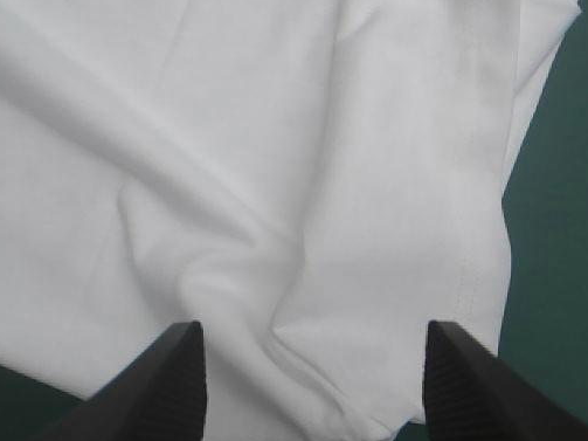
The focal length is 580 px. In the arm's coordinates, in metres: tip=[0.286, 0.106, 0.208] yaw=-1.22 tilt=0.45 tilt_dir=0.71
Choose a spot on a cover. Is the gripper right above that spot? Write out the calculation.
Cover: pixel (422, 192)
Where the gripper would land: (355, 302)
Error right in the image ≈ 0.028 m
Error up in the image ≈ 0.048 m
Image right, in the arm's axes = (cos(yaw), sin(yaw)) = (cos(-1.22), sin(-1.22)) = (0.344, -0.939)
Image up, in the arm's axes = (-sin(yaw), cos(yaw)) = (0.939, 0.344)
Move = error right × image right + error up × image up = 0.028 × (0.344, -0.939) + 0.048 × (0.939, 0.344) = (0.055, -0.010) m
Target = tip + move = (0.286, 0.106) + (0.055, -0.010) = (0.341, 0.096) m
Distance to move = √(0.055² + (-0.010)²) = 0.056 m
Lined up (within 0.02 m)? 0.056 ≥ 0.02, so no
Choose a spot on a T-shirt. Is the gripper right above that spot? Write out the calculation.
T-shirt: pixel (283, 169)
Where the gripper would land: (355, 302)
Error right in the image ≈ -0.034 m
Error up in the image ≈ 0.059 m
Image right, in the arm's axes = (cos(yaw), sin(yaw)) = (cos(-1.22), sin(-1.22)) = (0.344, -0.939)
Image up, in the arm's axes = (-sin(yaw), cos(yaw)) = (0.939, 0.344)
Move = error right × image right + error up × image up = -0.034 × (0.344, -0.939) + 0.059 × (0.939, 0.344) = (0.044, 0.052) m
Target = tip + move = (0.286, 0.106) + (0.044, 0.052) = (0.330, 0.158) m
Distance to move = √(0.044² + 0.052²) = 0.068 m
Lined up (within 0.02 m)? 0.068 ≥ 0.02, so no
